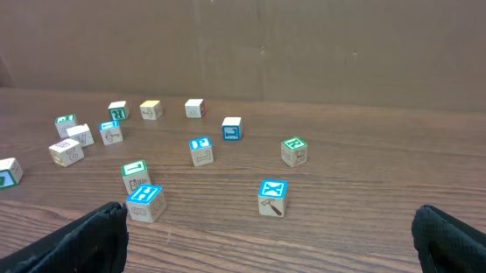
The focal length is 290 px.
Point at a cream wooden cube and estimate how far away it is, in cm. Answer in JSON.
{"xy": [66, 153], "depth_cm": 43.3}
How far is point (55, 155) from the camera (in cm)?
43.1
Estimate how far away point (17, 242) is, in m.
0.31
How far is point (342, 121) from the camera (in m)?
0.55
